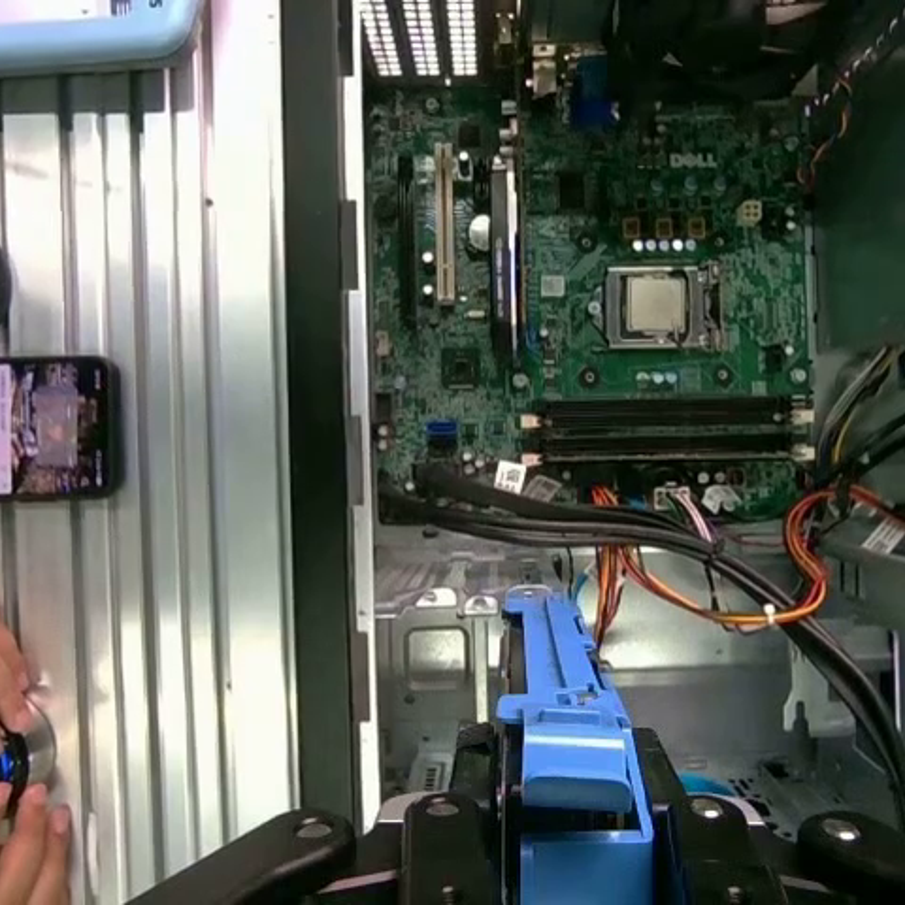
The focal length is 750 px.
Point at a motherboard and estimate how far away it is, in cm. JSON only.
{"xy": [589, 310], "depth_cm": 41.4}
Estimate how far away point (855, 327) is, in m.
0.39
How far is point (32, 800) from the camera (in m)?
0.41
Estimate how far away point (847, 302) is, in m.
0.39
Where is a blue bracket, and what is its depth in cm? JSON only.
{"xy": [577, 736], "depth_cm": 12.2}
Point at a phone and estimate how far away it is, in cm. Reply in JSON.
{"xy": [8, 428], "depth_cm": 40.9}
